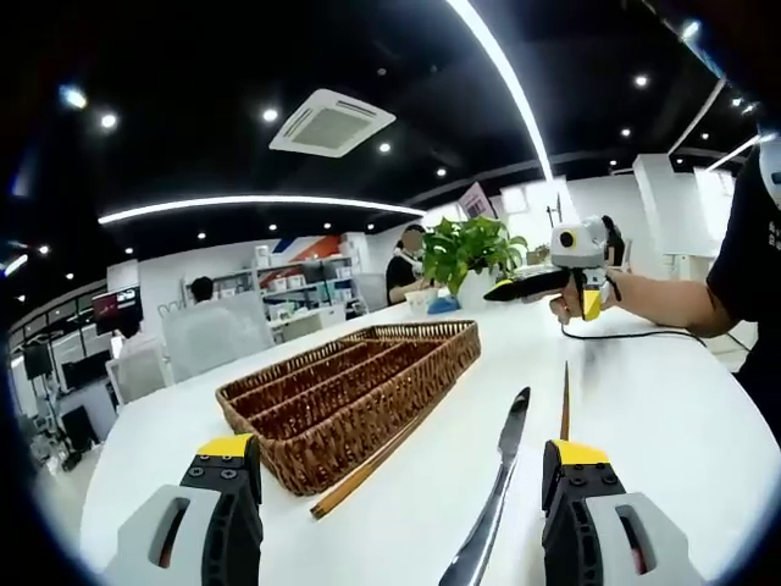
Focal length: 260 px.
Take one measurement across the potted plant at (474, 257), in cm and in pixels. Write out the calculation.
Real span ≈ 25.5 cm
Opposite edges: (437, 226), (497, 276)
Apparent span = √((497 - 437)² + (276 - 226)²) = 78 px
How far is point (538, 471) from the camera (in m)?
0.132
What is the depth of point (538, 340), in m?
0.387
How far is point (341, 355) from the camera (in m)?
0.391
